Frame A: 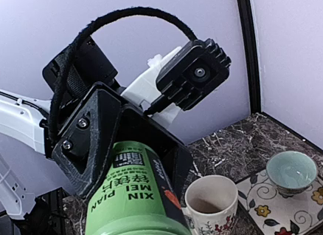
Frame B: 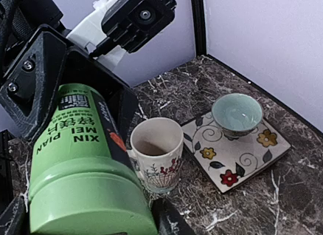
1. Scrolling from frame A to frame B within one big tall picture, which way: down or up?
down
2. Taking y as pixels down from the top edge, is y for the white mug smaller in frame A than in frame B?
no
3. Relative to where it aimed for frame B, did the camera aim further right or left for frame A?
left
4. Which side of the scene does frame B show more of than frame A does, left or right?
right
